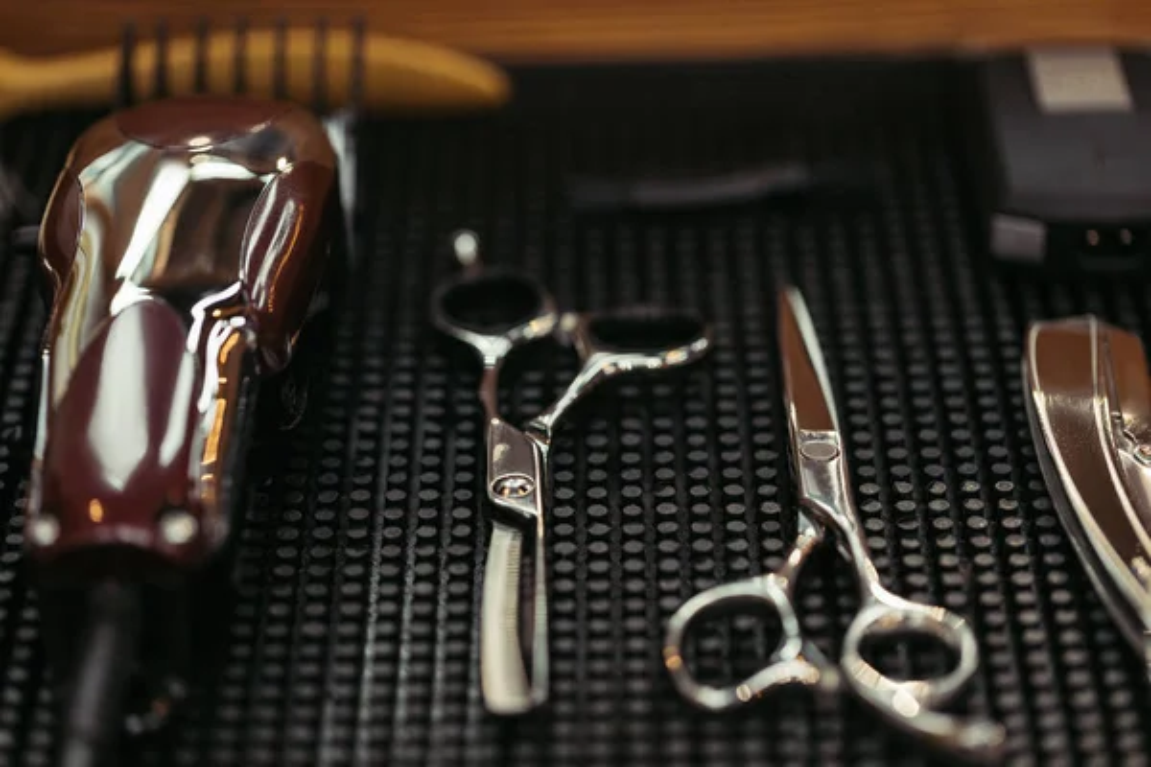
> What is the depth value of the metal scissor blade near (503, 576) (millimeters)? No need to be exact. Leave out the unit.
436
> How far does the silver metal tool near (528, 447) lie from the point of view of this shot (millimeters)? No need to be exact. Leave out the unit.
459
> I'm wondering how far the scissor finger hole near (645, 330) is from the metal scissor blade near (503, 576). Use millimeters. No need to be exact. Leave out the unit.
82
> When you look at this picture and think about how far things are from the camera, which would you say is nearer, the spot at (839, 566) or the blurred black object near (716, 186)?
spot at (839, 566)
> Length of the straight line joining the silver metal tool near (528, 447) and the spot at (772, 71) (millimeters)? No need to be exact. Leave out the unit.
152
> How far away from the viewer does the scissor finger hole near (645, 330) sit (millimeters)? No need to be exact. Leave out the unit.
494
